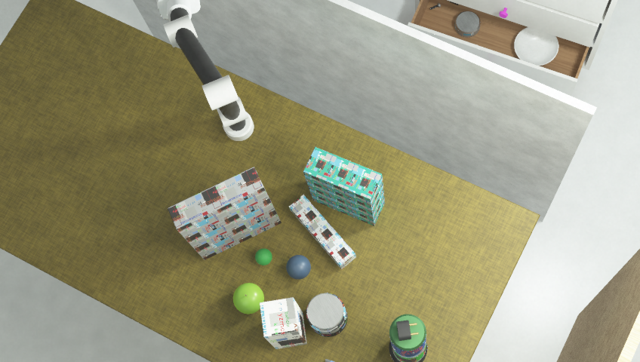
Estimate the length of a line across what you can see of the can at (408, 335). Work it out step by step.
Actual size ~ 7.2 cm
Opposite edges: (389, 335), (426, 335)
Size in pixels = 426 - 389 = 37 px
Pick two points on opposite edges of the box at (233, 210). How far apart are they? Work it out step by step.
Actual size ~ 19.9 cm
Opposite edges: (183, 235), (267, 194)
Size in pixels = sqrt((267 - 183)**2 + (235 - 194)**2) = 93 px
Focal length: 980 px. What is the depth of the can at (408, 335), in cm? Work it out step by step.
Distance = focal length * actual size / size in pixels = 980 * 7.2 / 37 = 190.7 cm
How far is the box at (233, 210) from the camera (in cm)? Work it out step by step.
Distance = focal length * actual size / size in pixels = 980 * 19.9 / 93 = 209.7 cm
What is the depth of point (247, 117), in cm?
230.2
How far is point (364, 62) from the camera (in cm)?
261.4
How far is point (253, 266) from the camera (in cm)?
230.2
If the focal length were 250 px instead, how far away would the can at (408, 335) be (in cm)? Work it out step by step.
Distance = focal length * actual size / size in pixels = 250 * 7.2 / 37 = 48.6 cm
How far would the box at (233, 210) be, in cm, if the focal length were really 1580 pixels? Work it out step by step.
Distance = focal length * actual size / size in pixels = 1580 * 19.9 / 93 = 338.1 cm
